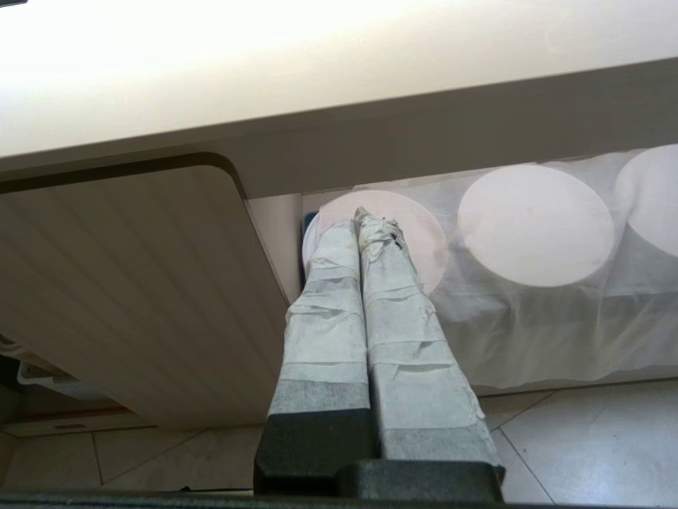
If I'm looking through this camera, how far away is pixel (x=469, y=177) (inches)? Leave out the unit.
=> 33.7
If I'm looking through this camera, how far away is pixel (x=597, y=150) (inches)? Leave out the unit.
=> 17.1
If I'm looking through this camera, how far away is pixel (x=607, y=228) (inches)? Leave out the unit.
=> 29.7
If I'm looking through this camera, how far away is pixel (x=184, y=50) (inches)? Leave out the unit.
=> 16.5
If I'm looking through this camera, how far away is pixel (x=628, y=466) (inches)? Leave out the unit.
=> 39.1
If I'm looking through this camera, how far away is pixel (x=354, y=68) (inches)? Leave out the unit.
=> 14.7
